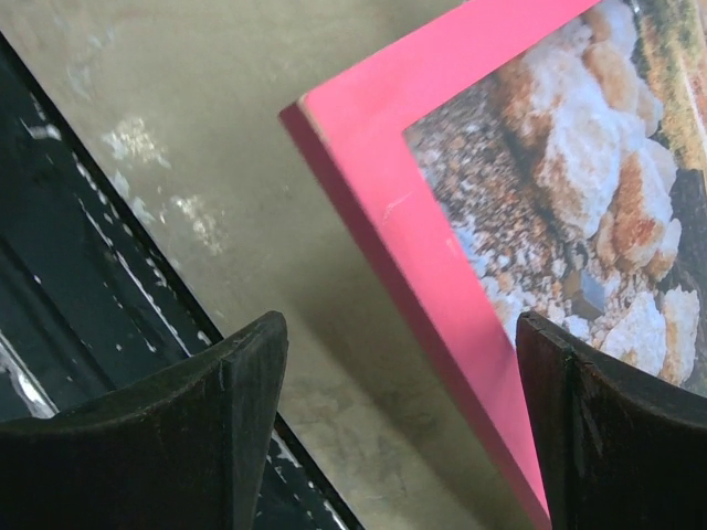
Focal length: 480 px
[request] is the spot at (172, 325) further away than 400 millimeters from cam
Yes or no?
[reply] no
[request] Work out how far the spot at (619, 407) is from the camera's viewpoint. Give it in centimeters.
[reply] 7.5 centimeters
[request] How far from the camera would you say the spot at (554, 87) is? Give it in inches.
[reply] 6.0 inches
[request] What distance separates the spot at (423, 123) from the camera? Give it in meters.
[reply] 0.131 meters
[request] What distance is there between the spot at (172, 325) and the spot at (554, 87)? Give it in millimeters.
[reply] 178 millimeters
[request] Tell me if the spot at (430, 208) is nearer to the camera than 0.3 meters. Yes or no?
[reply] yes
